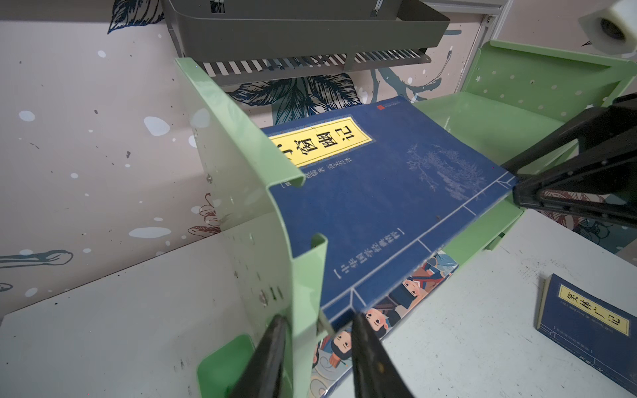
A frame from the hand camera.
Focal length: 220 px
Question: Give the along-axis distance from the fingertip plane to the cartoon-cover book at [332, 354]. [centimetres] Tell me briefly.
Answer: Roughly 6.6 centimetres ahead of the tips.

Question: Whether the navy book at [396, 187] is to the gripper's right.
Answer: yep

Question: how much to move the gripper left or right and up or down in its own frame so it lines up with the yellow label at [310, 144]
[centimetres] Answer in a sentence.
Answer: The alignment correction needed for the yellow label at [310, 144] in gripper coordinates is 0.3 centimetres to the left and 4.3 centimetres up.

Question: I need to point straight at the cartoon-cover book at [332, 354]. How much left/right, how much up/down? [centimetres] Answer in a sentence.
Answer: Shift 1.7 centimetres to the right and 13.7 centimetres down.

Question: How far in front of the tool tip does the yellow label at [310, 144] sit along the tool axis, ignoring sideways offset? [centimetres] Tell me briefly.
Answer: Estimated 10.6 centimetres.

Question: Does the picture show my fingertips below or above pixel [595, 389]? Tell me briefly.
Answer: In the picture, the fingertips are above pixel [595, 389].

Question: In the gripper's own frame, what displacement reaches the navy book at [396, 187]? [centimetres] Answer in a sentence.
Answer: Using the gripper's own axes, the move from the fingertips to the navy book at [396, 187] is 5.5 centimetres to the right, 2.4 centimetres up and 7.4 centimetres forward.

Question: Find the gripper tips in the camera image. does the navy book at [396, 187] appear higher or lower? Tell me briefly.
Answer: In the camera image, the navy book at [396, 187] appears higher than the gripper tips.

